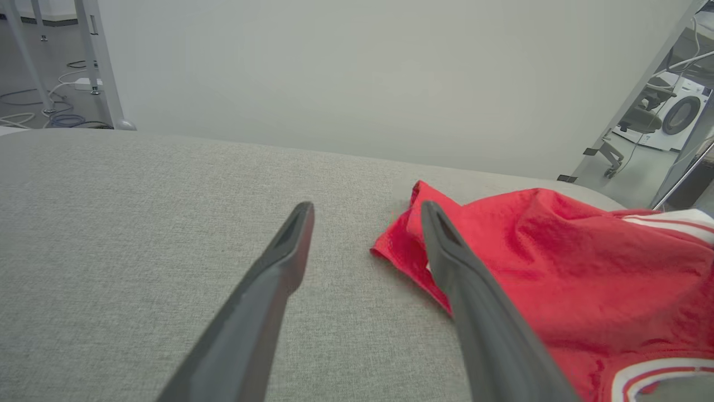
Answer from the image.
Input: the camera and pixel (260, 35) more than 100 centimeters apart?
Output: nope
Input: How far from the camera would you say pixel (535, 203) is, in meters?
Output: about 0.271 meters
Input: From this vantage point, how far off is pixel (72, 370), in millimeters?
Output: about 141 millimeters
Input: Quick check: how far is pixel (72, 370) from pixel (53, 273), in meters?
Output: about 0.078 meters
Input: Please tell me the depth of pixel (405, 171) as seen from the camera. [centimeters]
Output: about 41.9 centimeters
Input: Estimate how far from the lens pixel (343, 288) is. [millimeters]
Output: about 219 millimeters
